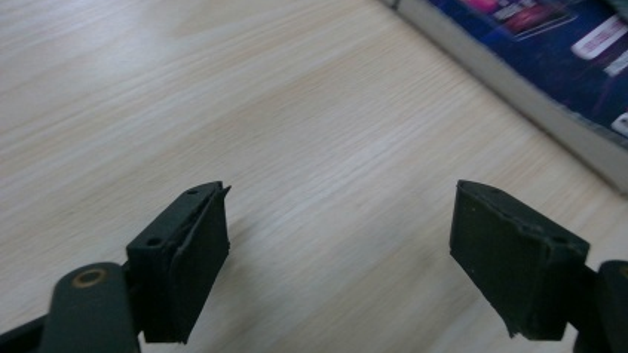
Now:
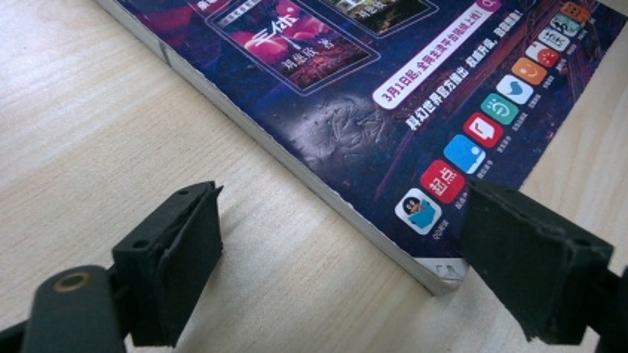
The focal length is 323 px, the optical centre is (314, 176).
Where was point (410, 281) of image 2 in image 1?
[609, 192]
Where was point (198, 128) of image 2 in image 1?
[421, 59]
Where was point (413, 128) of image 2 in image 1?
[614, 73]
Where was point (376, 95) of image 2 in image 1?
[577, 46]
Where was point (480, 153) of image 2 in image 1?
out of view
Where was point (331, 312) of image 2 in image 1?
[545, 203]
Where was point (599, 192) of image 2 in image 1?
out of view
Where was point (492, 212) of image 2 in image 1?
on the gripper
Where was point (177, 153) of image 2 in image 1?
[409, 75]
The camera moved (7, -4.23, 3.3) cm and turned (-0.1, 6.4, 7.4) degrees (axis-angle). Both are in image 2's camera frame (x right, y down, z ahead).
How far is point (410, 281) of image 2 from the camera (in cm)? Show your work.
Match in image 1: (609, 192)
Lens distortion: small
Without the rotation = (609, 192) rotated by (0.1, -6.4, -7.4) degrees = (548, 157)
Shift in x = 548 − 410 = 138 px
Pixels from centre = 548 − 314 = 234 px
Depth = (focal length × move right − pixels from centre × move ahead) / shift = (323 × 7 − 234 × 3.3) / 138 = (2261 − 772.2) / 138 = 1488.8 / 138 = 10.8 cm
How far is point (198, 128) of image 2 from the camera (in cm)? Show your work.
Match in image 1: (421, 59)
Lens distortion: small
Without the rotation = (421, 59) rotated by (0.1, -6.4, -7.4) degrees = (367, 51)
Shift in x = 367 − 198 = 169 px
Pixels from centre = 367 − 314 = 53 px
Depth = (focal length × move right − pixels from centre × move ahead) / shift = (323 × 7 − 53 × 3.3) / 169 = (2261 − 174.9) / 169 = 2086.1 / 169 = 12.3 cm
